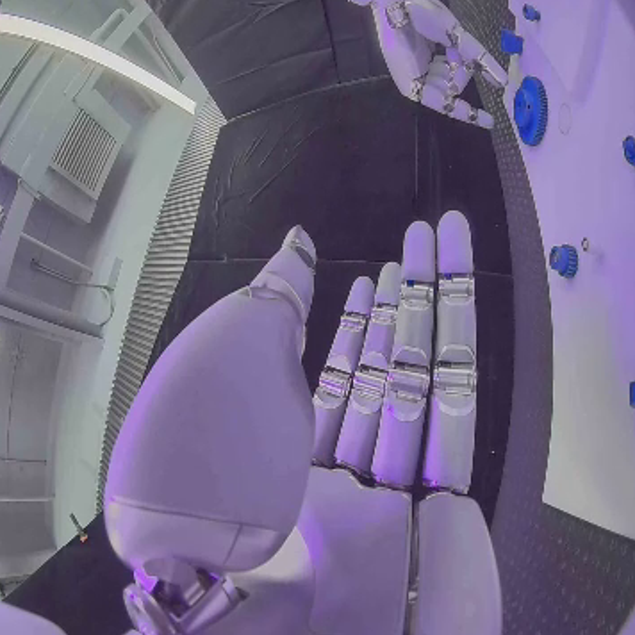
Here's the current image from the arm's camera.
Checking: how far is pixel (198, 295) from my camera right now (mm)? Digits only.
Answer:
992
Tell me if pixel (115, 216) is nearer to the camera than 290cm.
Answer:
yep
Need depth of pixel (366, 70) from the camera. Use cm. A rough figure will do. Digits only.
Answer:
84
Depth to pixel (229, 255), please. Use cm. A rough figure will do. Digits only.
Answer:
97
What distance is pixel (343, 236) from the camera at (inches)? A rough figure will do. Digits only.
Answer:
31
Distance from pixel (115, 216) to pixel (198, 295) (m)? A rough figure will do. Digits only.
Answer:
1.41
